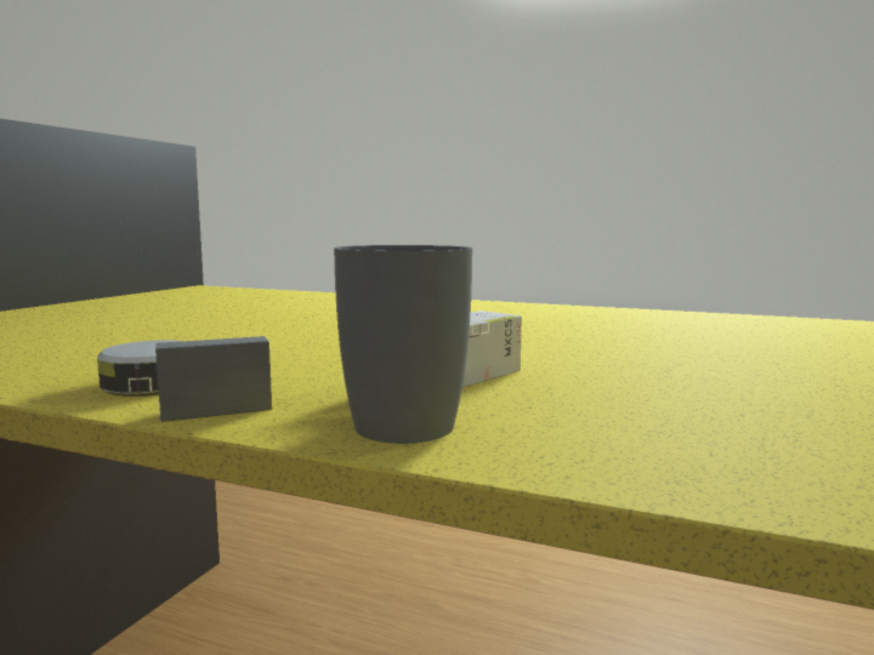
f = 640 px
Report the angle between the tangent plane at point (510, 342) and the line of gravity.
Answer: 0°
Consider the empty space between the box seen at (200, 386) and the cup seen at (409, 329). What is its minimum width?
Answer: 0.07 m
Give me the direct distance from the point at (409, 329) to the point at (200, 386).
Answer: 0.18 m
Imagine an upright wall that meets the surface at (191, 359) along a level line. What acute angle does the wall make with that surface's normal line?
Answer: 90°
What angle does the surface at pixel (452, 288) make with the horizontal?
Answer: 89°
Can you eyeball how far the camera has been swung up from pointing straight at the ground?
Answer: 80°
